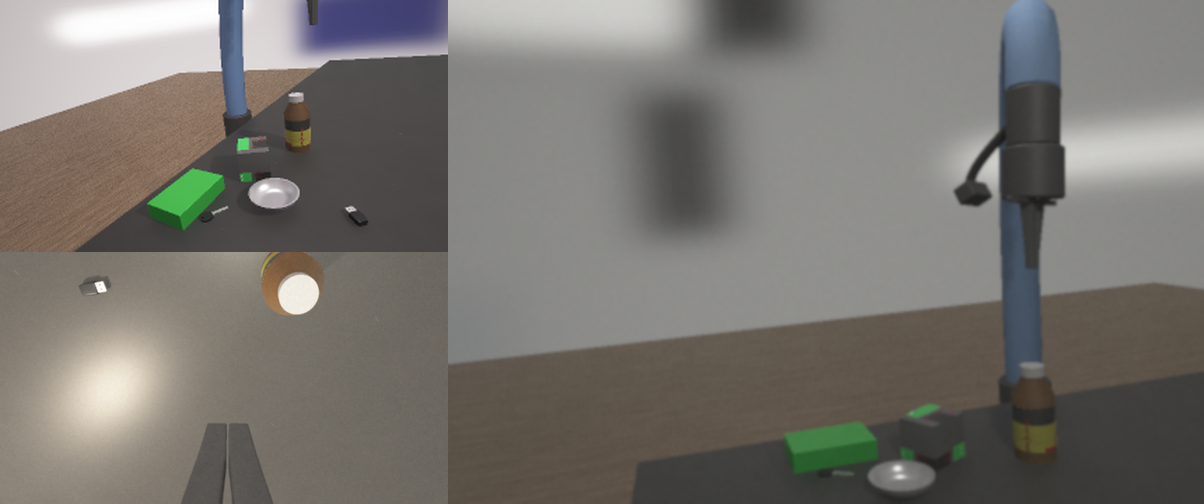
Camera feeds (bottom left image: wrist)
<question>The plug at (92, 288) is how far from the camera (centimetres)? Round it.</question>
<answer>The camera is 34 centimetres from the plug at (92, 288).</answer>
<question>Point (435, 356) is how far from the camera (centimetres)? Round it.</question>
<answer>The camera is 34 centimetres from point (435, 356).</answer>
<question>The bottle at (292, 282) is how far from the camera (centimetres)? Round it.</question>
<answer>The camera is 20 centimetres from the bottle at (292, 282).</answer>
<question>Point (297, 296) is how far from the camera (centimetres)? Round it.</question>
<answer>The camera is 21 centimetres from point (297, 296).</answer>
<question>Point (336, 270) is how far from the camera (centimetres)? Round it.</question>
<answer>The camera is 31 centimetres from point (336, 270).</answer>
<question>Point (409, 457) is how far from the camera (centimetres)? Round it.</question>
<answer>The camera is 43 centimetres from point (409, 457).</answer>
